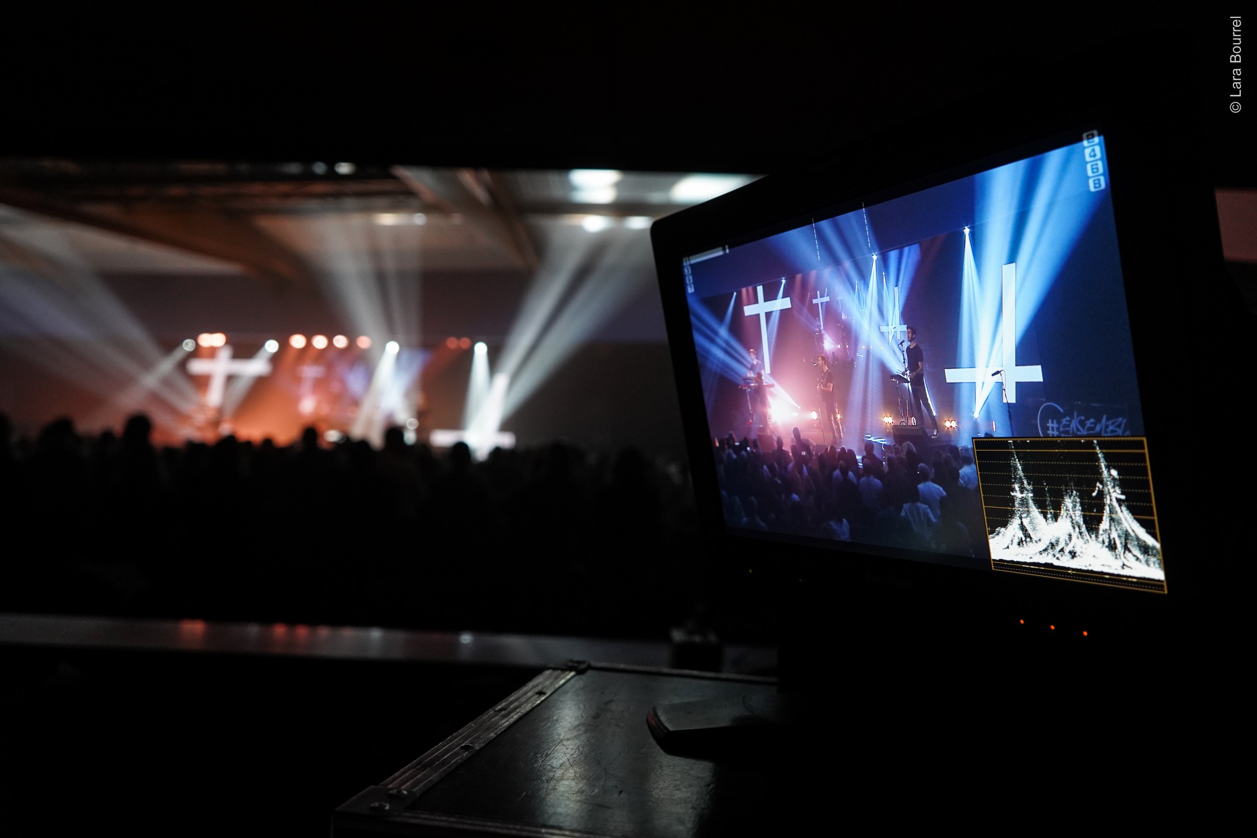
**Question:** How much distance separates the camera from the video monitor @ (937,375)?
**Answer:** 0.755 metres

